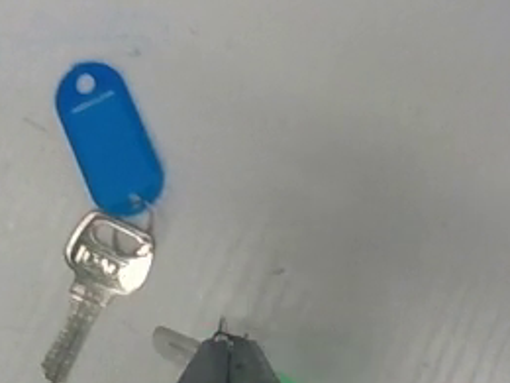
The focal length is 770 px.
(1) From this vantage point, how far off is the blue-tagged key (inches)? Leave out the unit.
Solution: 8.8
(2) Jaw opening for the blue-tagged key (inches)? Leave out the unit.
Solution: 0.9
